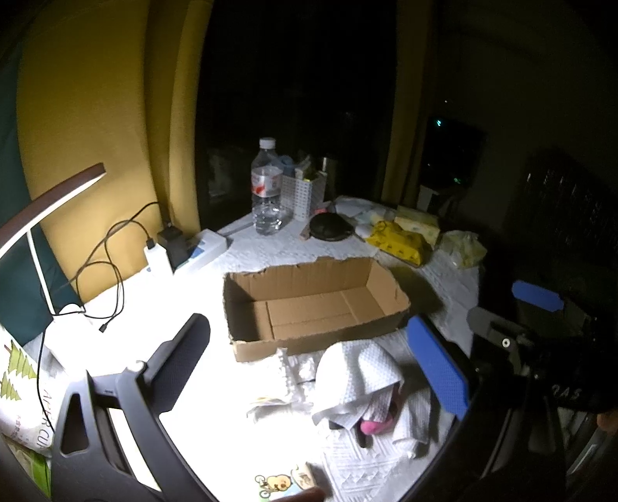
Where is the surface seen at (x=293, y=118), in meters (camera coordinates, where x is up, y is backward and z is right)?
(0.392, -0.627, -0.045)

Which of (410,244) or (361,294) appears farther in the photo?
(410,244)

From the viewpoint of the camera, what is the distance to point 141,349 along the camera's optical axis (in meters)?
0.276

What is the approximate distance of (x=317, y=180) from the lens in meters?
0.589

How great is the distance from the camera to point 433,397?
0.881ft

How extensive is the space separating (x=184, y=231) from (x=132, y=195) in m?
0.158

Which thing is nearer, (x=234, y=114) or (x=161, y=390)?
(x=161, y=390)

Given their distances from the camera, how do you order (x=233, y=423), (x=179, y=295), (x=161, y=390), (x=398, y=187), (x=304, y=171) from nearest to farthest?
1. (x=161, y=390)
2. (x=233, y=423)
3. (x=179, y=295)
4. (x=304, y=171)
5. (x=398, y=187)

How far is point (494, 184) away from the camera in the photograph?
156.9cm

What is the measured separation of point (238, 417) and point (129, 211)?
0.349 meters

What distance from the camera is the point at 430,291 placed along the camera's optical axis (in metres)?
0.454

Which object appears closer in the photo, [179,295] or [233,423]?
[233,423]

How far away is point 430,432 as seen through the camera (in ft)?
0.737

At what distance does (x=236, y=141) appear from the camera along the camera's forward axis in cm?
54.1

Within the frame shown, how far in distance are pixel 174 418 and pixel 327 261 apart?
335mm

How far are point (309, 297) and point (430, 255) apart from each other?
0.354 meters

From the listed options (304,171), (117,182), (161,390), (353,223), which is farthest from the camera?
(353,223)

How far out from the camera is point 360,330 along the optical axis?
31.1cm

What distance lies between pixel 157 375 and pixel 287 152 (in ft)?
2.254

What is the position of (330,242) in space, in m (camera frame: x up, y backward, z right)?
(0.021, -0.564, 0.051)

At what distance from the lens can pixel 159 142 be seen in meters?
0.298

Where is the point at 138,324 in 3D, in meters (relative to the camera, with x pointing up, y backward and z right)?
(-0.123, -0.307, -0.283)

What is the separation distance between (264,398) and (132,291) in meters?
0.321
